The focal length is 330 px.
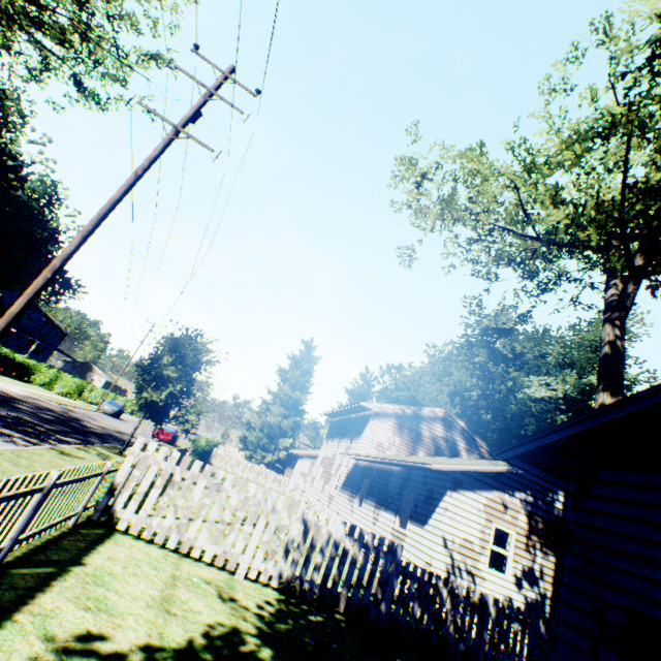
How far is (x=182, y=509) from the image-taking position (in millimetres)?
11562

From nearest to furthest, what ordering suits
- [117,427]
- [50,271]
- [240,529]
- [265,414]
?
1. [50,271]
2. [240,529]
3. [117,427]
4. [265,414]

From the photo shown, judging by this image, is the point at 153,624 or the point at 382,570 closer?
the point at 153,624

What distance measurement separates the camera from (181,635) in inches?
189

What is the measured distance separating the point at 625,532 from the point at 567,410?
33.5 m

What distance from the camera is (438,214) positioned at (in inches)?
699

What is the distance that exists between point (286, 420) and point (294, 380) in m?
6.80

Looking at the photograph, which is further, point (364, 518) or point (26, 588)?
point (364, 518)

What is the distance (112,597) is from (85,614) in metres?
0.65

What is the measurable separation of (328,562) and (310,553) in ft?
1.77

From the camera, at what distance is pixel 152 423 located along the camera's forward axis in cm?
6325

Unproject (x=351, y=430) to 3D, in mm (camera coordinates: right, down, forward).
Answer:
(1624, 7643, 25344)

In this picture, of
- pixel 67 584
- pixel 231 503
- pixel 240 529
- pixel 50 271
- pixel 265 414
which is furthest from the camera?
pixel 265 414

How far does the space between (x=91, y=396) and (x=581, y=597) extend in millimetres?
54681

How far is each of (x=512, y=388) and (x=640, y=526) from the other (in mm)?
27731

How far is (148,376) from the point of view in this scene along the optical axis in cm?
1631

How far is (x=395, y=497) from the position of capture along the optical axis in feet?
50.4

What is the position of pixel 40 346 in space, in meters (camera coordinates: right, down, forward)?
(-51.80, 2.86, 59.09)

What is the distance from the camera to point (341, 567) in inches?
329

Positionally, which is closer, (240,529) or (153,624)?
(153,624)

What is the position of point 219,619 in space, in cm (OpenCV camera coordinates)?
(-190, 493, 565)

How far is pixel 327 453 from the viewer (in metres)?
28.3

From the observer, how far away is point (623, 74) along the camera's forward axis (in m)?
9.16
